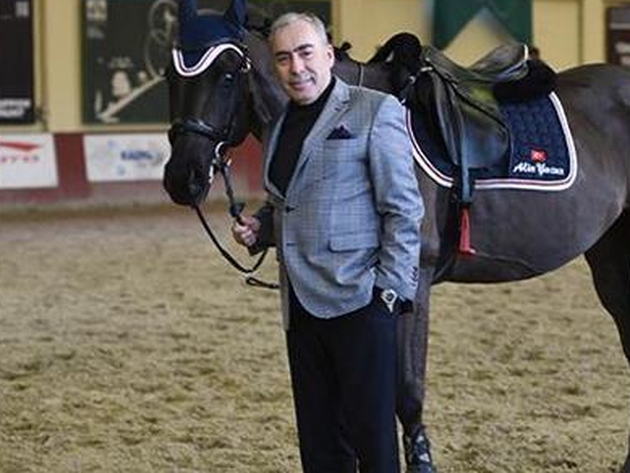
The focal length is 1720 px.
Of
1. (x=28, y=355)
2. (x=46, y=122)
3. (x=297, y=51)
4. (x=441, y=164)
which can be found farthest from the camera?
(x=46, y=122)

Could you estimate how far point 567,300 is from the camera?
1090 centimetres

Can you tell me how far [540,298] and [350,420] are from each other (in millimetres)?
6761

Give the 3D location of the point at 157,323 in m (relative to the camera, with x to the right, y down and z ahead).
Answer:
(-0.91, 0.51, 10.10)

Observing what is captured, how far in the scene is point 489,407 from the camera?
23.9ft

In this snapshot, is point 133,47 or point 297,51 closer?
point 297,51

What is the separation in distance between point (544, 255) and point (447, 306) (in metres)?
5.20

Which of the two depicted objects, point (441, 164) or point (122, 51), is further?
point (122, 51)

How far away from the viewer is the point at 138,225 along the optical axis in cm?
1713

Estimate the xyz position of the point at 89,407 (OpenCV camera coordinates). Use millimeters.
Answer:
(-967, 735, 7466)

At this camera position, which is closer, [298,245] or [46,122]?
[298,245]

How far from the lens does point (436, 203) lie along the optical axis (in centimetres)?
514

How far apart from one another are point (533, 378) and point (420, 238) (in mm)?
3408

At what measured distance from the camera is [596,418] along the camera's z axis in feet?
22.9

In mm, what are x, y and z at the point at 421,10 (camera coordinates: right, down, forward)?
(1370, -2896, 22082)

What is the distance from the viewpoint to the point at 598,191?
5.56 metres

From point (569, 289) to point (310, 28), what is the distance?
7593 mm

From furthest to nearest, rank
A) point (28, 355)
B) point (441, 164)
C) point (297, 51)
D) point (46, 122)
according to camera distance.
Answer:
point (46, 122) → point (28, 355) → point (441, 164) → point (297, 51)

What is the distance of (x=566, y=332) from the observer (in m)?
9.43

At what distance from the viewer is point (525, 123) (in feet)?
17.9

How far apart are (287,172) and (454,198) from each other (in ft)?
3.05

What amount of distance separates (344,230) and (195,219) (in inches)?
531

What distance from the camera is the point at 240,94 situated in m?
4.89
